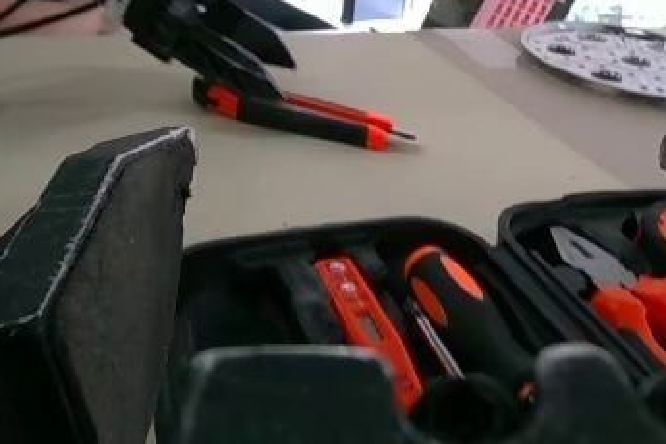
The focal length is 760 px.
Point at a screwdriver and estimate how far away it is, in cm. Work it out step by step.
Position in the image: (452, 298)
Opposite edges: (445, 343), (495, 307)
Apparent size = sqrt((495 - 445)^2 + (343 - 307)^2) = 62 px
Physical size ≈ 2.4 cm
Depth = focal length * physical size / apparent size = 760 * 2.4 / 62 = 29.4 cm
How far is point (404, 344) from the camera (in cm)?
28.4
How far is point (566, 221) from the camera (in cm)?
37.6
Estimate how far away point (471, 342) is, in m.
0.28
